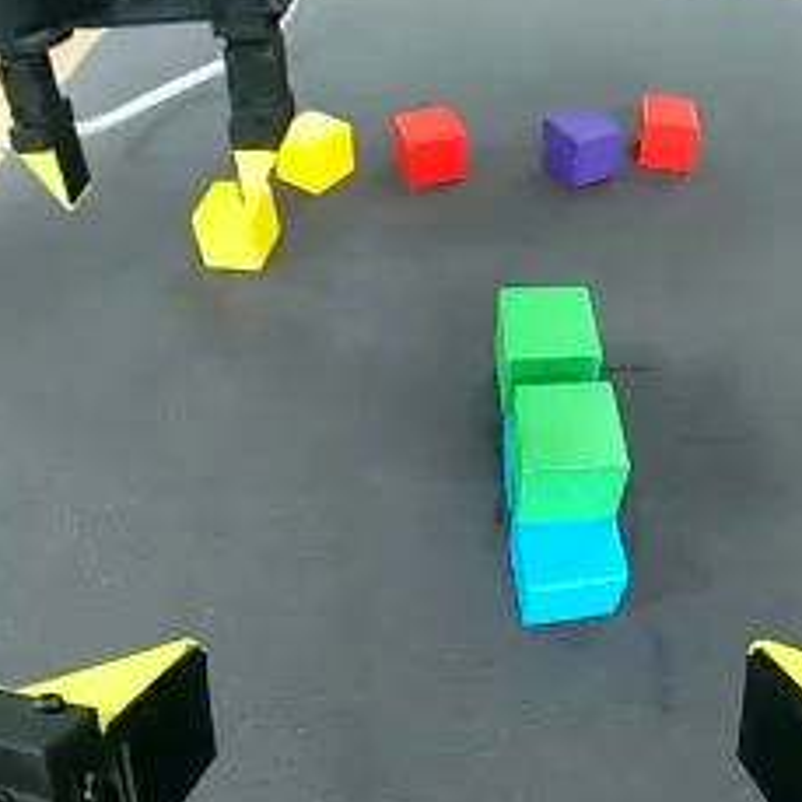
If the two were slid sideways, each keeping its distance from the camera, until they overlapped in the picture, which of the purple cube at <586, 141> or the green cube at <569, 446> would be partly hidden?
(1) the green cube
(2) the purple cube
2
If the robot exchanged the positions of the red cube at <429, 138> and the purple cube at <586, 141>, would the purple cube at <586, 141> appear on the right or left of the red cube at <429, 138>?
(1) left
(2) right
1
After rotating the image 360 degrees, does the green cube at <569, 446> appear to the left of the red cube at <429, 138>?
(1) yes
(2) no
2
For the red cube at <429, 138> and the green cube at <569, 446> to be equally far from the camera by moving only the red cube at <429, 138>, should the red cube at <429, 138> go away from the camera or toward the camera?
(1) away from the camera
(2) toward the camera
2
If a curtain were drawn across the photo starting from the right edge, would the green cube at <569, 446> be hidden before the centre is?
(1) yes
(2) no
1
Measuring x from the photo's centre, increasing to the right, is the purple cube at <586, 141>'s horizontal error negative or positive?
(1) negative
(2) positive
2
